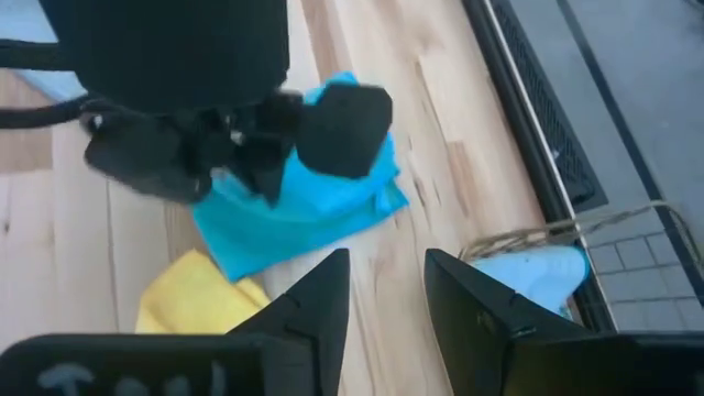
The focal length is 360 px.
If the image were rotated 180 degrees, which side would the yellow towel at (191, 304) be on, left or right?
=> Right.
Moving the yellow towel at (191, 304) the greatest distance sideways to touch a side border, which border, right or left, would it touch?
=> Right.
